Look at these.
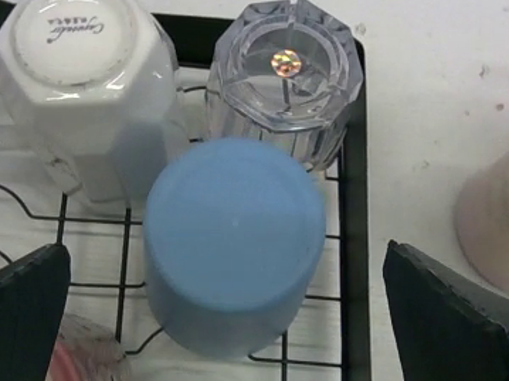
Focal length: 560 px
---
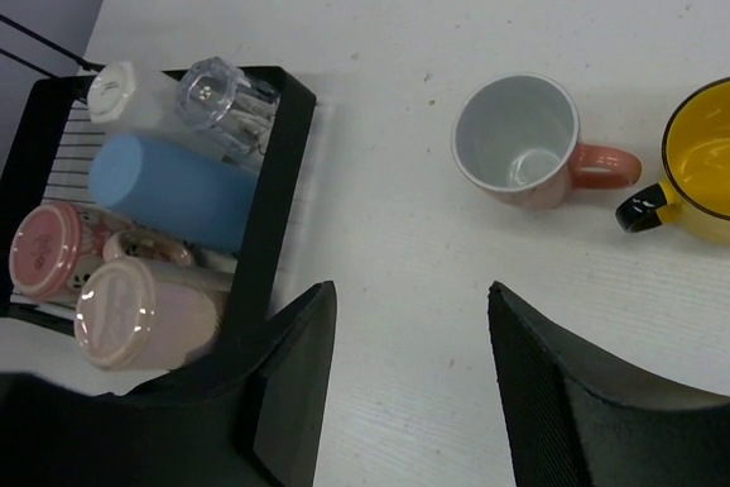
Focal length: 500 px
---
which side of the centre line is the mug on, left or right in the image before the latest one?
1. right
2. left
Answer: 2.
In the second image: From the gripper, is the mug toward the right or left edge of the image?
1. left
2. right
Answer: 2.
